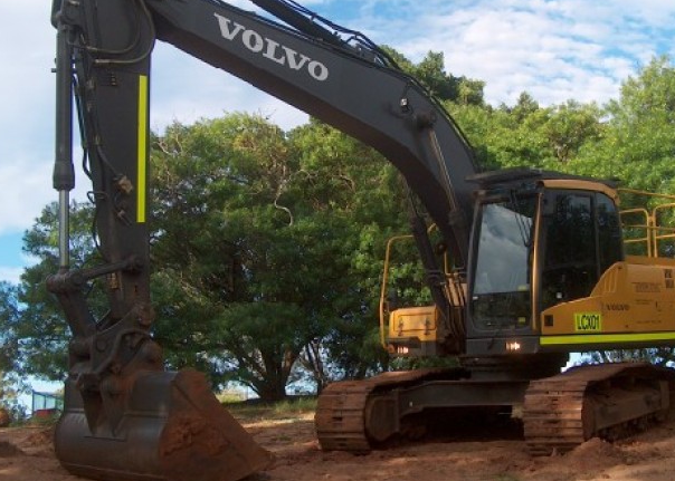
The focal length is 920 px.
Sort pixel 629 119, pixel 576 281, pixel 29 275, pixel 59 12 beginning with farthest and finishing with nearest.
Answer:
pixel 629 119 → pixel 29 275 → pixel 576 281 → pixel 59 12

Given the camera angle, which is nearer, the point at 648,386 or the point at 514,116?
the point at 648,386

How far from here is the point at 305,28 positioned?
9862mm

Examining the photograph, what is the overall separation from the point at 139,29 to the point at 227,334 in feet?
37.8

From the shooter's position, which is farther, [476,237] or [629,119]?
[629,119]

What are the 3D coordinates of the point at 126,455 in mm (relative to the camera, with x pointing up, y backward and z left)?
(-1686, -7324, 1646)

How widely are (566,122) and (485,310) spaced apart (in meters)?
18.4

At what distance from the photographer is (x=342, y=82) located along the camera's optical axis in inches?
378

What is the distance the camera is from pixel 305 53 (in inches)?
367

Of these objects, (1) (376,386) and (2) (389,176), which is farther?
(2) (389,176)

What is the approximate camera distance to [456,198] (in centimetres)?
1032

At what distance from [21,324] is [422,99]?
13.4 metres

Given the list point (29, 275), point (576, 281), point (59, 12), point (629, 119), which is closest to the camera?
point (59, 12)

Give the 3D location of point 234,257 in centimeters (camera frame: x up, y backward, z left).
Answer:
(-38, -2140, 238)

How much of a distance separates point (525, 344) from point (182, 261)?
1369 centimetres

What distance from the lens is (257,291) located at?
20410mm

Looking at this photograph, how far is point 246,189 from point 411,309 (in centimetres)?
1106

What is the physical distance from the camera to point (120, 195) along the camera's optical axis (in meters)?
8.04

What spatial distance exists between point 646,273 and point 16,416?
606 inches

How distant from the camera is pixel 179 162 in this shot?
21.3 m

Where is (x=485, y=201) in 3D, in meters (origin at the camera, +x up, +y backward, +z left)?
(0.42, -9.82, -1.58)

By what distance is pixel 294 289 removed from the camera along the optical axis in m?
20.8

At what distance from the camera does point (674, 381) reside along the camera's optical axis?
11.4 m
